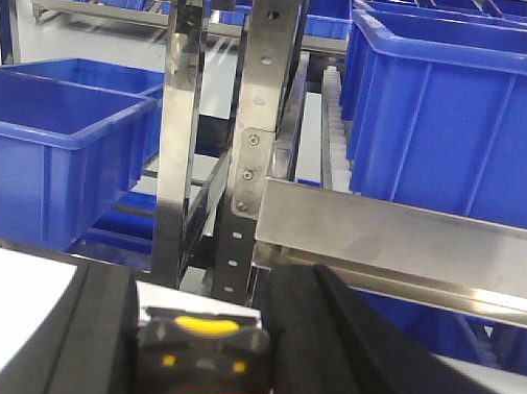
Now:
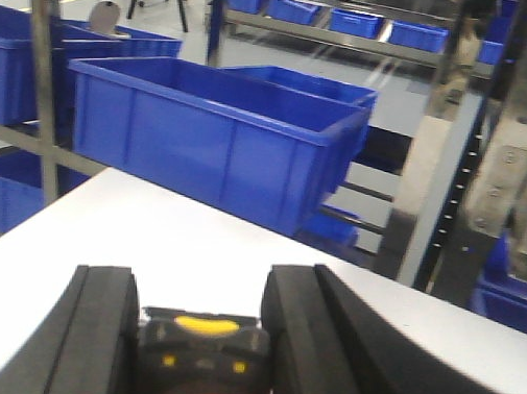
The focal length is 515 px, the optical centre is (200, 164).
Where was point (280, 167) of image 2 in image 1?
[37, 177]
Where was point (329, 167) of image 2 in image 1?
[105, 167]
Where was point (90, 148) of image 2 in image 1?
out of view
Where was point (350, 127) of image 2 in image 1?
[119, 122]
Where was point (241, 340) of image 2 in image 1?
on the gripper
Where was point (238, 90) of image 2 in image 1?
[17, 90]
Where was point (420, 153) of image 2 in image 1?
[168, 146]
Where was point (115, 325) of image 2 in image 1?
on the gripper
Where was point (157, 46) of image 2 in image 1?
out of view
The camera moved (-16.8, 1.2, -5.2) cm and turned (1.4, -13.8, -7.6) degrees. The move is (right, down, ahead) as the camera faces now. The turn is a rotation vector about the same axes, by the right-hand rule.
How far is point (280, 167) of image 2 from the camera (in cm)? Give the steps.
In image 1: (37, 177)
Lens distortion: small
Without the rotation = (37, 177) rotated by (-1.4, 13.8, 7.6) degrees = (165, 176)
Shift in x = 165 - 280 = -115 px
Pixels from centre = 165 - 200 = -35 px
Depth = (focal length * move right - pixels from centre * move ahead) / shift = (515 * (-16.8) - (-35) * (-5.2)) / (-115) = (-8652 - 182) / (-115) = -8834 / (-115) = 76.8 cm
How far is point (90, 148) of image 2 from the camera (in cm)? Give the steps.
In image 1: out of view, so can't triangulate
Depth: about 93.1 cm
